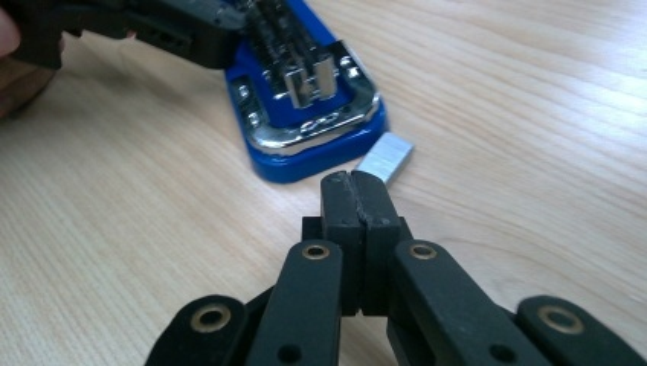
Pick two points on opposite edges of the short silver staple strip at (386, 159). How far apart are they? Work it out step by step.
Physical span ≈ 1.2 cm
Opposite edges: (372, 148), (399, 169)
Span in the image = √((399 - 372)² + (169 - 148)²) = 34 px
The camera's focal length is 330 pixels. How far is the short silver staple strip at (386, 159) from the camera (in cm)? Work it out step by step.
Depth = focal length × physical span / span in the image = 330 × 1.2 / 34 = 11.6 cm
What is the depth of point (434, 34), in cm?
16.6
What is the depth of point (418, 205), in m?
0.12
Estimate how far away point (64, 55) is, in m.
0.20
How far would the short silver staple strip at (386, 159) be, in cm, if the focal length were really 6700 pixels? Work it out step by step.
Depth = focal length × physical span / span in the image = 6700 × 1.2 / 34 = 236.5 cm
